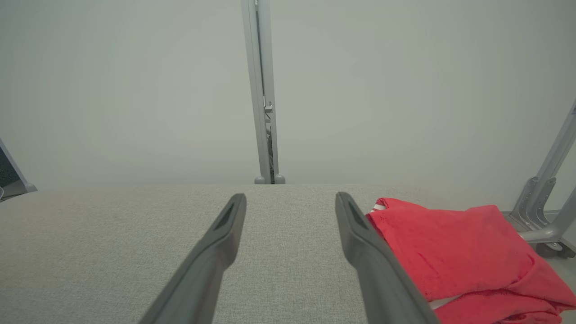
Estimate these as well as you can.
proximity winner the spot at [50, 201] vs the spot at [156, 109]:
The spot at [50, 201].
the spot at [259, 303] camera distance:
254 mm.
nearest to cam (the spot at [211, 15]|the spot at [161, 117]):
The spot at [211, 15].
the spot at [211, 15] → the spot at [161, 117] length:
356 mm.
measured depth of the spot at [518, 105]:
666 mm.
